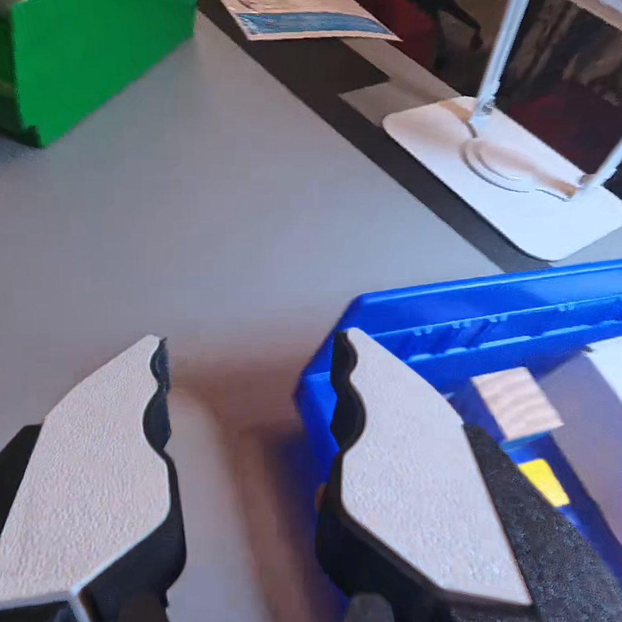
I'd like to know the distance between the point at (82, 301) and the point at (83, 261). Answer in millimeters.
35 millimeters.
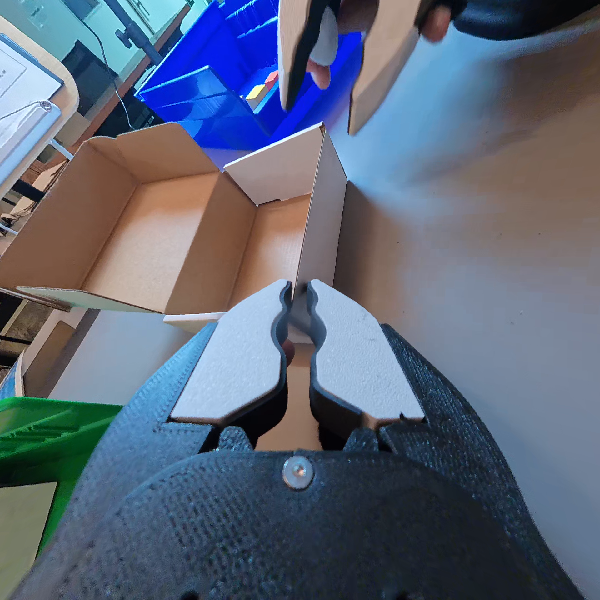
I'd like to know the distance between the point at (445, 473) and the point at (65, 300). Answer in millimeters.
254 millimeters.
